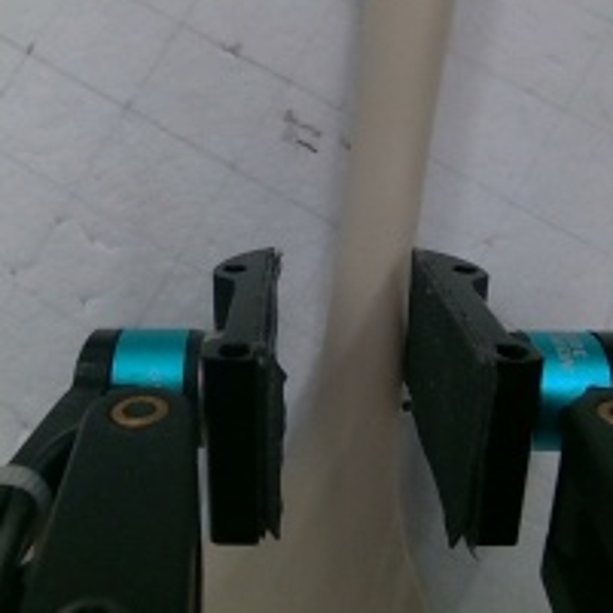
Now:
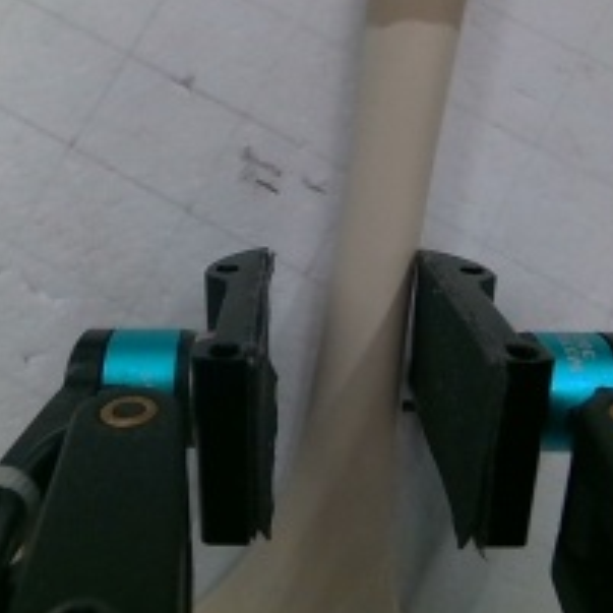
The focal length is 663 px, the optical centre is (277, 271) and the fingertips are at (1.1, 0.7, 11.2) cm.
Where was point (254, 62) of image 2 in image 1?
[297, 31]
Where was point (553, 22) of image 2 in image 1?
out of view
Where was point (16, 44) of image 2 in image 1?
[78, 14]
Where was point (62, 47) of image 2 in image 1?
[120, 17]
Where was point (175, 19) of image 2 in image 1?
out of view
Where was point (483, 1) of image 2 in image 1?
out of view
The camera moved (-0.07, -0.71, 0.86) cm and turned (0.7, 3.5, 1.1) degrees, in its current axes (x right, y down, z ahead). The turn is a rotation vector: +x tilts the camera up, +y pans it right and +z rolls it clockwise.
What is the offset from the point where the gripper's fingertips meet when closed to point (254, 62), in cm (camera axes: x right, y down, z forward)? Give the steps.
In image 1: (297, 31)
Lens distortion: small
Corrected for the turn = (297, 31) rotated by (-0.7, -3.5, -1.1) degrees = (252, 40)
Disparity in y = 40 - 62 = -22 px
Pixels from centre = 40 - 271 = -231 px
Depth = (focal length * move down - pixels from centre * move ahead) / disparity = (663 * (-0.71) - (-231) * 0.86) / (-22) = (-470.73 - (-198.66)) / (-22) = -272.07 / (-22) = 12.4 cm
Right of the camera = (x - centre x) * depth / focal length = (254 - 277) * 12.4 / 663 = -0.4 cm
Down from the camera = (y - centre y) * depth / focal length = (62 - 271) * 12.4 / 663 = -3.9 cm
Offset = (right, down, depth) - fingertips = (-0.4, -3.9, 12.4) - (1.1, 0.7, 11.2) = (-1.5, -4.6, 1.2) cm
Between the fingers? no
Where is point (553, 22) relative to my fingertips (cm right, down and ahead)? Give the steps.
In image 1: out of view, so can't triangulate
Depth ~ 11.8 cm
Right of the camera = (x - centre x) * depth / focal length = (553 - 277) * 11.8 / 663 = 4.9 cm
Down from the camera = (y - centre y) * depth / focal length = (22 - 271) * 11.8 / 663 = -4.4 cm
Offset = (right, down, depth) - fingertips = (4.9, -4.4, 11.8) - (1.1, 0.7, 11.2) = (3.8, -5.1, 0.6) cm
Between the fingers? no
